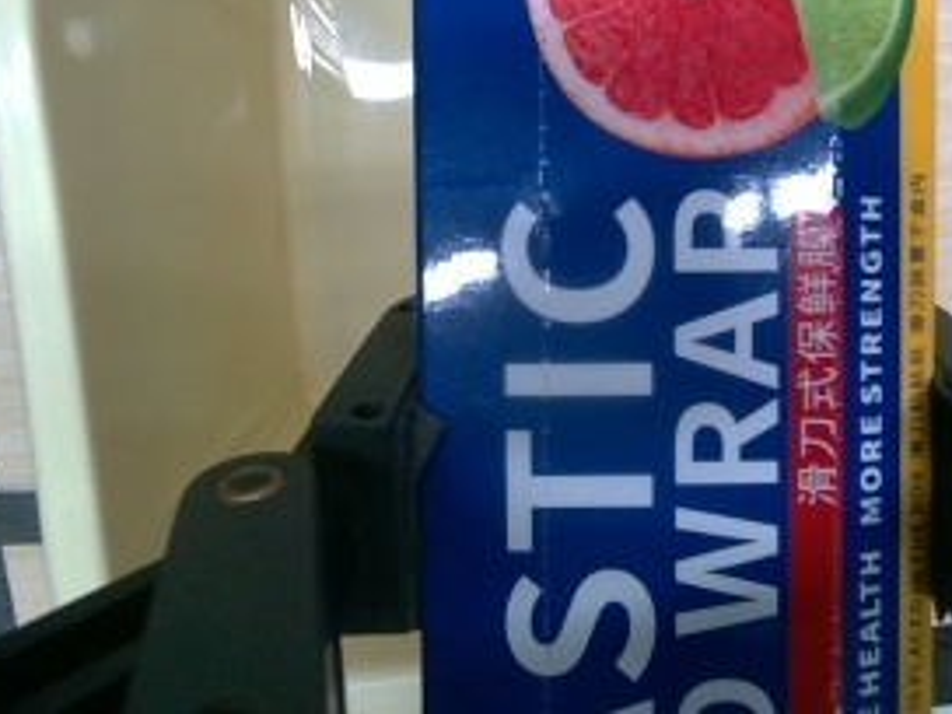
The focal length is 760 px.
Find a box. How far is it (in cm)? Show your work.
Pixel: (663, 400)
Opposite edges: (418, 294), (932, 294)
Span in the image = 932 − 418 = 514 px
Actual span ≈ 5.4 cm
Depth = focal length × actual span ÷ span in the image = 760 × 5.4 ÷ 514 = 8.0 cm
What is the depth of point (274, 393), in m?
0.254
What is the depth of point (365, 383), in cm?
7.9
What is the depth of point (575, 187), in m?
0.078
